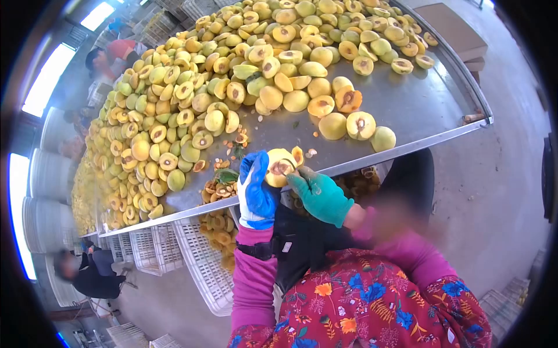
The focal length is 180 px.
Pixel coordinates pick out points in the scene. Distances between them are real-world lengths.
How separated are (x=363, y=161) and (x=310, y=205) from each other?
165 millimetres

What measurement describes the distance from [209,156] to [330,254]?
463mm

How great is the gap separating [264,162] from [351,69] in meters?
0.441

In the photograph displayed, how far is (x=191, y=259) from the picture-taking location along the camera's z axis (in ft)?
2.203

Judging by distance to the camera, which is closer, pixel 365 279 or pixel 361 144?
pixel 365 279

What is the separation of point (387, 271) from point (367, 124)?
1.043ft

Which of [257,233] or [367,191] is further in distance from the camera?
[367,191]

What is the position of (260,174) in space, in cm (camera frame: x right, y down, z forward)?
(-3.6, -0.5, 27.4)

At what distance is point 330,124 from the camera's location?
0.406 metres

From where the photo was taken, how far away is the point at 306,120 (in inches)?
18.10

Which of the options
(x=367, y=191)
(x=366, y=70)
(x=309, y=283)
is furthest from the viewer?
(x=367, y=191)

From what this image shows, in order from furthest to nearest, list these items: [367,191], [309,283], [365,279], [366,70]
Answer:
[367,191], [366,70], [309,283], [365,279]

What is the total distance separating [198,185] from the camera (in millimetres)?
543

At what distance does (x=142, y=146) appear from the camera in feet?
1.589

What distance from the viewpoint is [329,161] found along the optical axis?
0.425 metres

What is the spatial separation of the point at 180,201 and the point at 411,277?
2.256 ft

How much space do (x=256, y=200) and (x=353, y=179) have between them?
0.447 metres

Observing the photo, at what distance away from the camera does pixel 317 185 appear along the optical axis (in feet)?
0.922

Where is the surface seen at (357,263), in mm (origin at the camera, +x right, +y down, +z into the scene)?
(132, 155, 275)

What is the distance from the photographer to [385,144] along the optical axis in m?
0.355

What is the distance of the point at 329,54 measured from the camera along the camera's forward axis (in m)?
0.426

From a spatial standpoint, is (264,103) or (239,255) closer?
(239,255)

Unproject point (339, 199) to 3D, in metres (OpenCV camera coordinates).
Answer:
(0.085, 0.034, 0.267)
